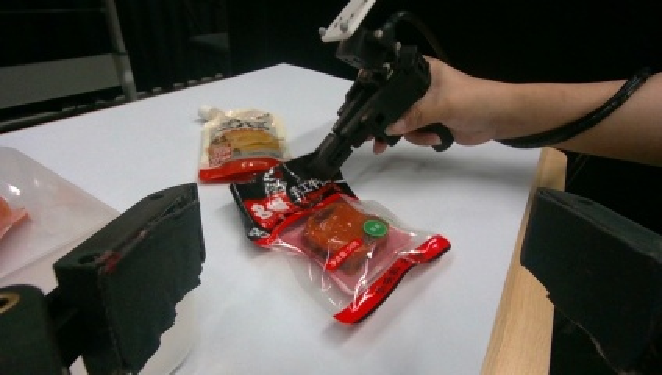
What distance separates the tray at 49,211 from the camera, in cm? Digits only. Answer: 23.6
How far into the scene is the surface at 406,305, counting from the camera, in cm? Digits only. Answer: 22.0
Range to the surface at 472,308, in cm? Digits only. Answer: 22.2
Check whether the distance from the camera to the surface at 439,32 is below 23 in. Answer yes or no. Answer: no
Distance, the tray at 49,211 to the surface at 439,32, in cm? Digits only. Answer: 114.2
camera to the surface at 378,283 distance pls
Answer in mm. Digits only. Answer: 212
